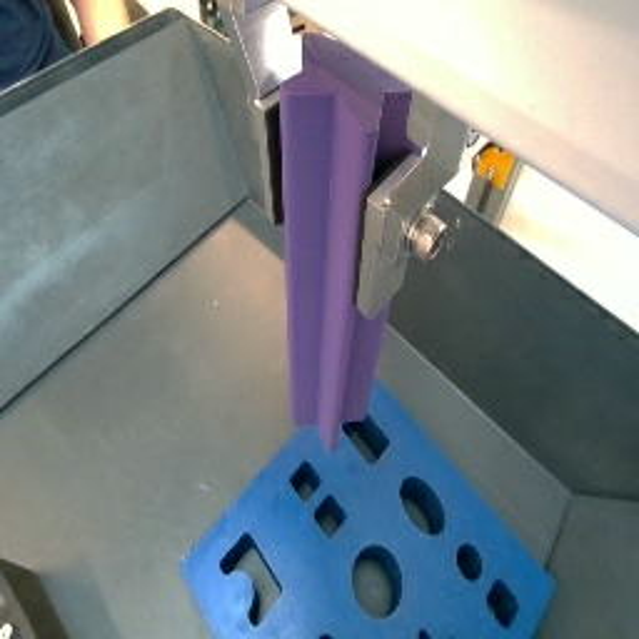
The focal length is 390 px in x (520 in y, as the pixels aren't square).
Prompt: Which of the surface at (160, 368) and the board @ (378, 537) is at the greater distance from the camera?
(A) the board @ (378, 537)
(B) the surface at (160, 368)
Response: B

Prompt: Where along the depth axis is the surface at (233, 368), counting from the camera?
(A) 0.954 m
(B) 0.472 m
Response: B

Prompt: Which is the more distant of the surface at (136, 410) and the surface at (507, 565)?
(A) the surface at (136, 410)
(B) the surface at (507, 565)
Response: A

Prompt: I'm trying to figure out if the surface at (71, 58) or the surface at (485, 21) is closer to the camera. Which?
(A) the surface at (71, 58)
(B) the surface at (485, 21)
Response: B

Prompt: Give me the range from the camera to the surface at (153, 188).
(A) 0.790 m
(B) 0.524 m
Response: B

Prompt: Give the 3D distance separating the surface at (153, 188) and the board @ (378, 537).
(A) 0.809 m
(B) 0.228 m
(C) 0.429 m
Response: C

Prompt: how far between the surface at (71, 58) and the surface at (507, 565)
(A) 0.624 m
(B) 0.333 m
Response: A

